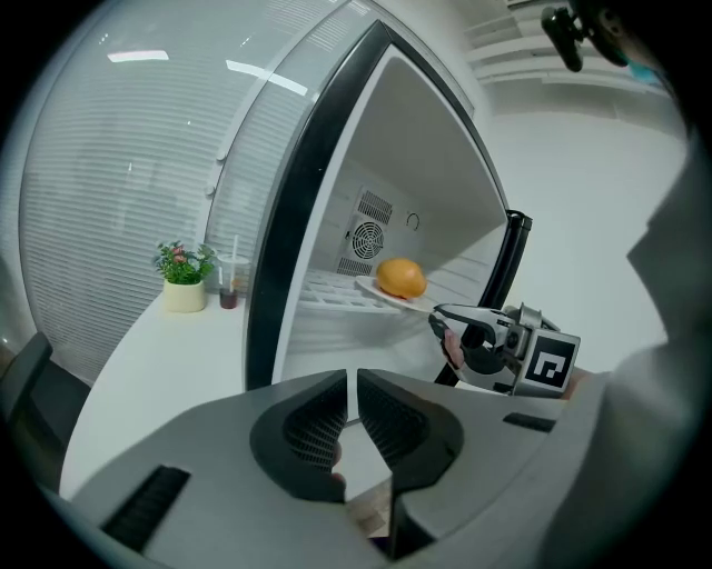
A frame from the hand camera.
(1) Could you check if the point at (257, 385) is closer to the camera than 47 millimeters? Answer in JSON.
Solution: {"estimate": false}
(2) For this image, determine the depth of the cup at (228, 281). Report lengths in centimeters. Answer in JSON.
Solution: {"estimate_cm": 42.9}
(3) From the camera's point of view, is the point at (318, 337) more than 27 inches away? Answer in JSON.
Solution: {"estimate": false}
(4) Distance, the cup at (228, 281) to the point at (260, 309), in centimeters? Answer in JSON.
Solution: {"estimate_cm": 46.0}
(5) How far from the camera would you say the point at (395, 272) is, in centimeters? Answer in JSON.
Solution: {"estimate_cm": 26.1}
